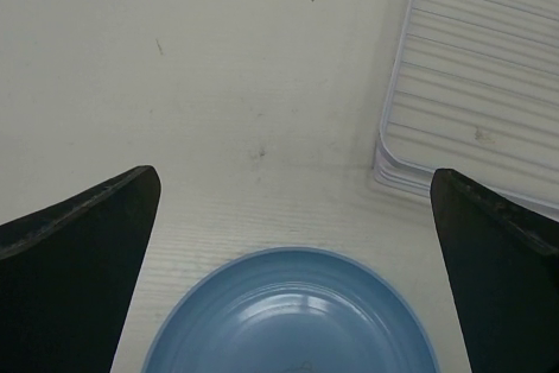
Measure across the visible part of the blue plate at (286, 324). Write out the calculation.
Actual size ≈ 17.3 cm
Edge pixels: (164, 324), (419, 324)
Apparent size = 419 - 164 = 255 px
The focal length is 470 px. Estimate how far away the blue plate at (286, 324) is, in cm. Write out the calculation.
Depth = focal length · actual size / apparent size = 470 · 17.3 / 255 = 31.9 cm
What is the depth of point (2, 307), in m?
0.08
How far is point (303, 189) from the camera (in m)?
0.37
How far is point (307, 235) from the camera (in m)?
0.36
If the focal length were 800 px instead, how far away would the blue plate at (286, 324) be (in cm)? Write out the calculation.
Depth = focal length · actual size / apparent size = 800 · 17.3 / 255 = 54.3 cm
